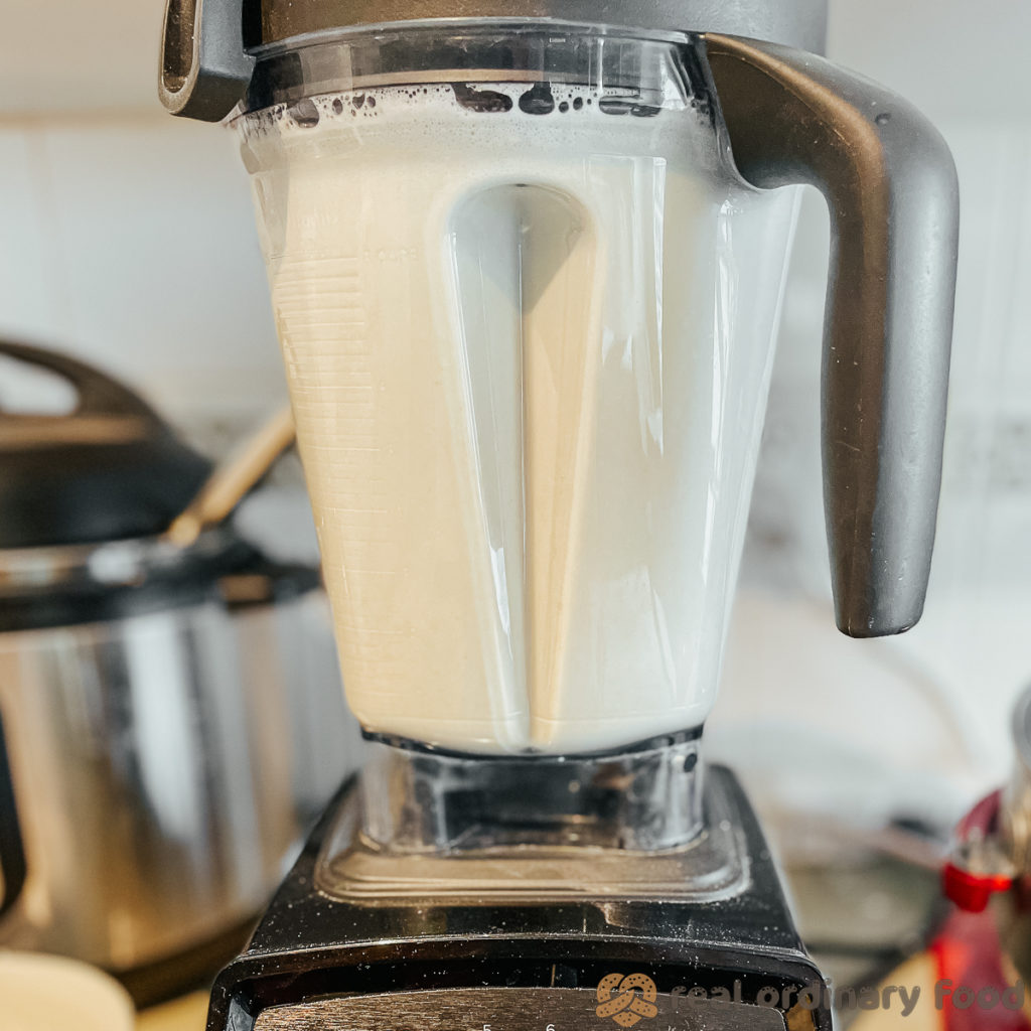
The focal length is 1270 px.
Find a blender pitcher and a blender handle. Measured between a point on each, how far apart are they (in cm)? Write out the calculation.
Blender pitcher: pixel (572, 346), depth: about 39.5 cm
Blender handle: pixel (864, 306), depth: about 35.5 cm
Gap across the image: about 8.0 cm
Depth gap = 39.5 - 35.5 = 4.0 cm
Total distance = sqrt(gap across the image^2 + depth gap^2) = sqrt(8.0^2 + 4.0^2) = 8.9 cm
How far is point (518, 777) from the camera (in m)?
0.45
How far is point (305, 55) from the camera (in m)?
0.38
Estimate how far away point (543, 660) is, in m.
0.42
